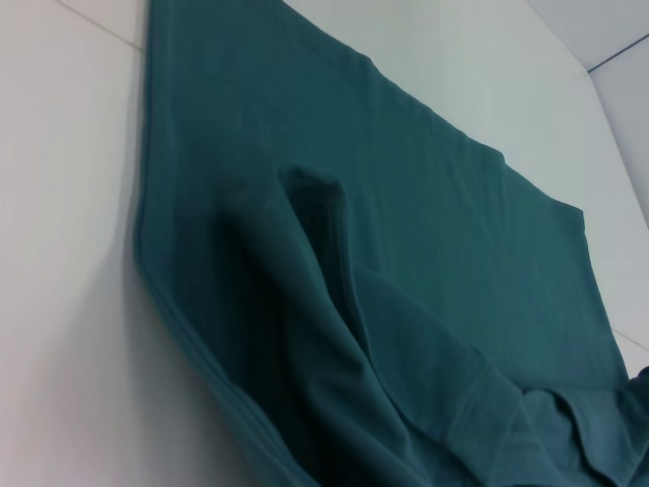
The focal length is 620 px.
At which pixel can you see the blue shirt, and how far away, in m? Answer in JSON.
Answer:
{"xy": [406, 255], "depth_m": 0.411}

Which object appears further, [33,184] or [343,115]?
[343,115]

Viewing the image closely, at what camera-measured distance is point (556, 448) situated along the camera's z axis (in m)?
0.424

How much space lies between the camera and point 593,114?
1.010 m

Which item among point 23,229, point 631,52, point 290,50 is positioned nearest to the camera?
point 23,229

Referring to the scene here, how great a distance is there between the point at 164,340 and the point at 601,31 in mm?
1036

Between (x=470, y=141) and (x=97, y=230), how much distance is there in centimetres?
39.7

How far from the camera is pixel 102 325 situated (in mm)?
237

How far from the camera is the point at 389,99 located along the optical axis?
48.7 centimetres

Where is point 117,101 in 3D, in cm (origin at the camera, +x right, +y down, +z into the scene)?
(-9.4, -6.8, 29.0)

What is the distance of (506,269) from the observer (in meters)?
0.516

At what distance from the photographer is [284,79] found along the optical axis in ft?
1.291

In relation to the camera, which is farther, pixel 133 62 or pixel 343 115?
pixel 343 115

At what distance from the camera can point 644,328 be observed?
720 mm

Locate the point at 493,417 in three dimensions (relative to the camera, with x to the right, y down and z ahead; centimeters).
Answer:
(9.1, 8.9, 32.4)

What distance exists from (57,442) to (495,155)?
0.484m

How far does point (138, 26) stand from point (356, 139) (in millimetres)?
164

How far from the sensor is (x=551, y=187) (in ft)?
2.275
